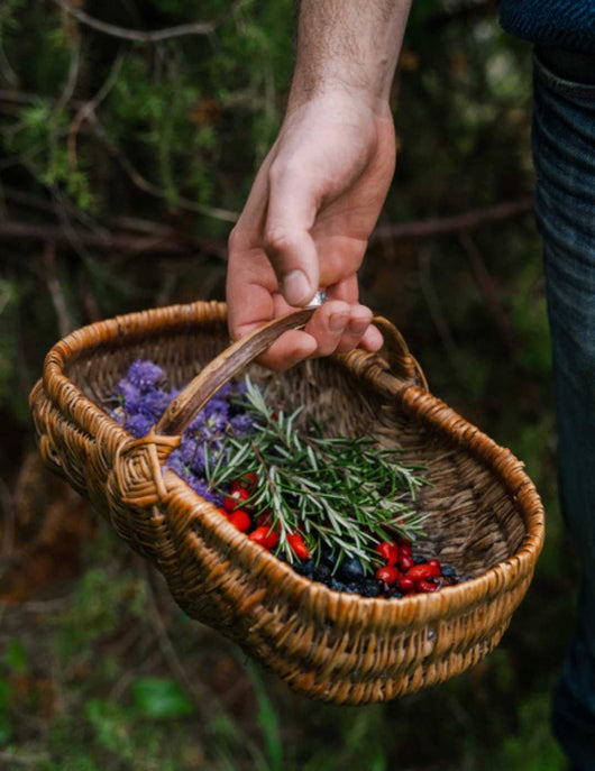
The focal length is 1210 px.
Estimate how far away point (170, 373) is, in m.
0.82
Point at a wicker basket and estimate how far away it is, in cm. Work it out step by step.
Position in the image: (255, 577)
Edges: (44, 366), (511, 613)
Apparent size = √((511 - 44)² + (613 - 366)²) = 528 px
Actual size ≈ 28.0 cm
Distance = focal length × actual size / apparent size = 1210 × 28.0 / 528 = 64.2 cm
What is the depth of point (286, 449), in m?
0.78
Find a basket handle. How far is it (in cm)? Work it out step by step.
Position in the image: (253, 351)
Edges: (154, 428), (399, 333)
Apparent size = √((399 - 154)² + (428 - 333)²) = 263 px
Actual size ≈ 14.0 cm
Distance = focal length × actual size / apparent size = 1210 × 14.0 / 263 = 64.4 cm
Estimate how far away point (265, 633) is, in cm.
61.4
